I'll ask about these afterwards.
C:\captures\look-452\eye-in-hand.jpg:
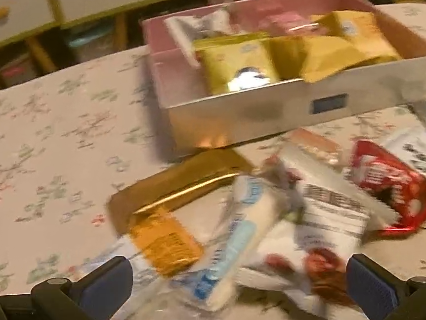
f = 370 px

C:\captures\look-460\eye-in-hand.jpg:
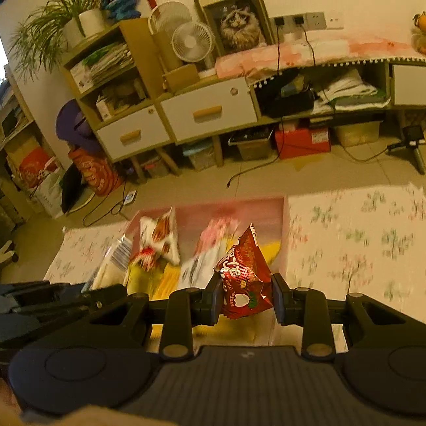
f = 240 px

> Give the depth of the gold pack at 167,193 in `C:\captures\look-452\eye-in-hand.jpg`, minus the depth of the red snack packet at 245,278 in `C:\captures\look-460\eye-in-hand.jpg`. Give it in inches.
4.4
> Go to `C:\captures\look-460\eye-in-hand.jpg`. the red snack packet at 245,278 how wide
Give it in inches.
1.1
